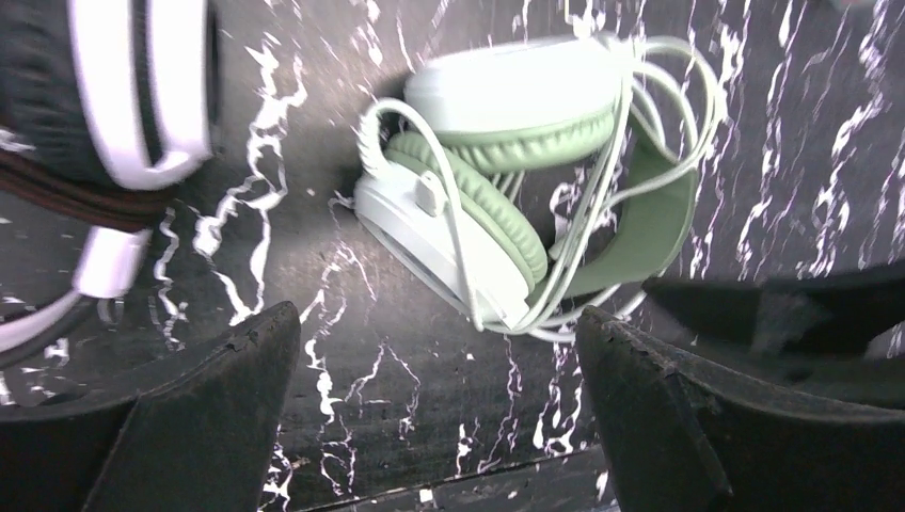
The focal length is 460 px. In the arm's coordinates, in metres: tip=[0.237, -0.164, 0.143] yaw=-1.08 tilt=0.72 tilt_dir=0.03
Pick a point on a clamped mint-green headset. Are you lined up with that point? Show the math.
Clamped mint-green headset: pixel (517, 107)
Where the gripper would land, going straight down: (356, 239)
Gap right in the image ~ 0.049 m
Gap up in the image ~ 0.068 m
Image right, in the arm's axes = (cos(yaw), sin(yaw)) = (cos(-1.08), sin(-1.08)) = (0.471, -0.882)
Image up, in the arm's axes = (-sin(yaw), cos(yaw)) = (0.882, 0.471)
Move = gap right * image right + gap up * image up = 0.049 * (0.471, -0.882) + 0.068 * (0.882, 0.471) = (0.083, -0.011) m
Target = tip + move = (0.237, -0.164) + (0.083, -0.011) = (0.320, -0.175) m
Length of the move = sqrt(0.083**2 + (-0.011)**2) = 0.084 m
Lined up (within 0.02 m)? 0.084 >= 0.02, so no
